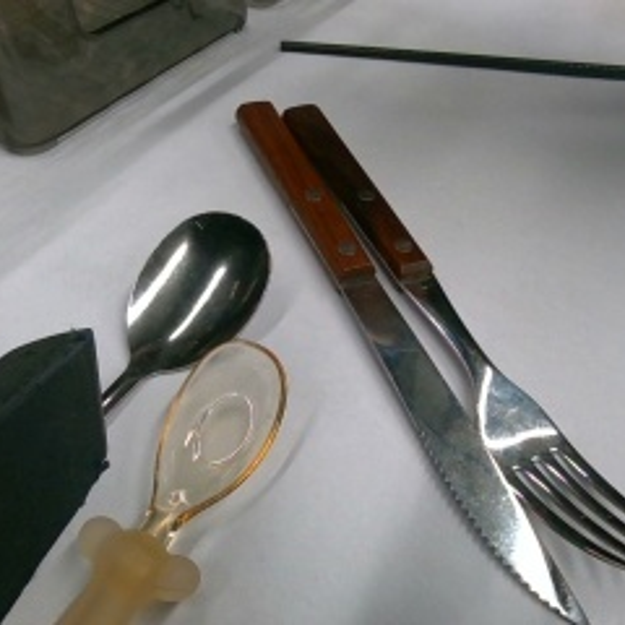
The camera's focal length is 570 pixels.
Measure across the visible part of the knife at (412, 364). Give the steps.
True size ≈ 1.4 cm
Endpoints: (388, 379), (427, 356)
Size in pixels = √((427 - 388)² + (379 - 356)²) = 45 px
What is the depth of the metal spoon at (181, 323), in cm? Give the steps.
True size ≈ 3.0 cm
Endpoints: (133, 287), (212, 347)
Size in pixels = √((212 - 133)² + (347 - 287)²) = 99 px
Depth = focal length · true size / size in pixels = 570 · 3.0 / 99 = 17.3 cm
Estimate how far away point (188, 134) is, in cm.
22.8
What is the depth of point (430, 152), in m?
0.24
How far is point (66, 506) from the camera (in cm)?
7.8
